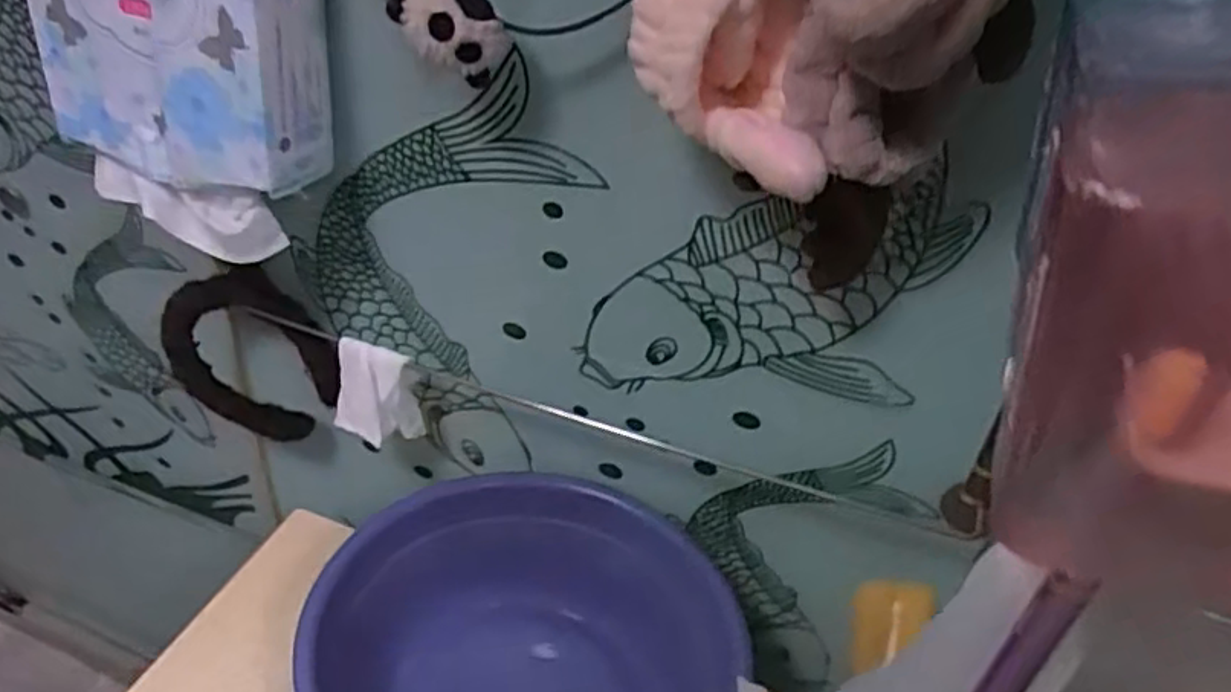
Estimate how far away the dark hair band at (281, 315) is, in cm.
80.9
